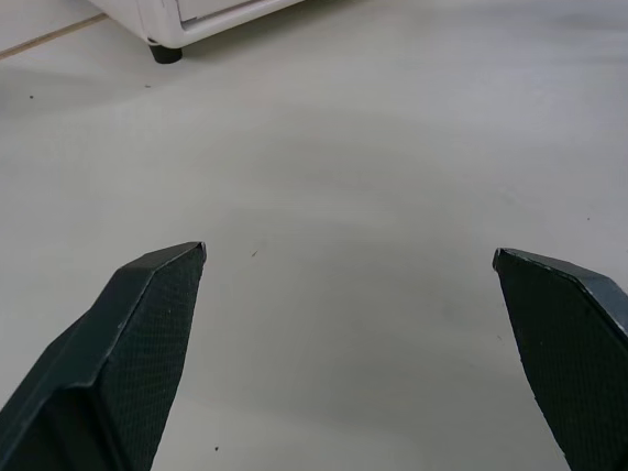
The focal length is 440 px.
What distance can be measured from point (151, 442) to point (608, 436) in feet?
0.232

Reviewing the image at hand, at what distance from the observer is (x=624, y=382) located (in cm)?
6.1

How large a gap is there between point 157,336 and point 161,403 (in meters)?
0.012

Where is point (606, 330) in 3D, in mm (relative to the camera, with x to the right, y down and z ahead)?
(44, 14, 65)

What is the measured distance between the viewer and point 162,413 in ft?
0.246

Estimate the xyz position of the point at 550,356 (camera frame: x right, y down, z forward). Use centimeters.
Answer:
(4.3, 2.2, 7.8)

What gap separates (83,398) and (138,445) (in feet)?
0.049

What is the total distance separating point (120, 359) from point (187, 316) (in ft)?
0.089

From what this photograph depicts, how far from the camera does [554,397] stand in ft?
0.254

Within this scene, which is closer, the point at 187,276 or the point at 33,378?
the point at 33,378

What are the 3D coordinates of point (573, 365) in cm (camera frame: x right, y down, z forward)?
(4.3, 2.2, 7.1)

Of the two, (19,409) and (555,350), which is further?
(555,350)

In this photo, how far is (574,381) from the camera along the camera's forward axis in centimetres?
7.1

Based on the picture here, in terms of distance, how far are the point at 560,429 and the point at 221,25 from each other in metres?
0.262

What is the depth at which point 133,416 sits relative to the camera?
0.065 m

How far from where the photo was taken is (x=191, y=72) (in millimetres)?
272

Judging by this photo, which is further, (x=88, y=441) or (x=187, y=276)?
(x=187, y=276)

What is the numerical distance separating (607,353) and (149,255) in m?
0.081

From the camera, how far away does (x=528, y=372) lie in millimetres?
86

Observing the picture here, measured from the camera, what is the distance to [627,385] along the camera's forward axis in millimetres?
61

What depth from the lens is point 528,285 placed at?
0.286ft
